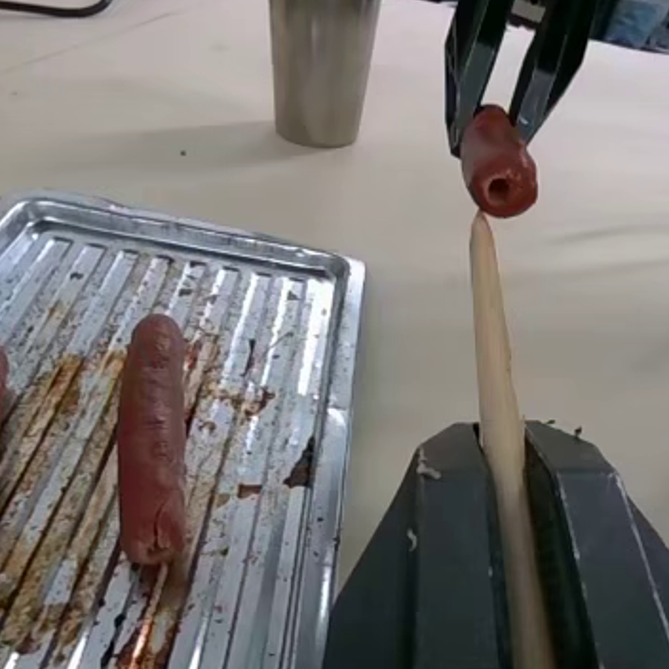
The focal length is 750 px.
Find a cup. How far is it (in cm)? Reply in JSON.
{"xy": [322, 14], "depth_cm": 37.0}
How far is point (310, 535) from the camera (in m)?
0.194
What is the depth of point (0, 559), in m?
0.180
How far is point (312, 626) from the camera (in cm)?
17.4
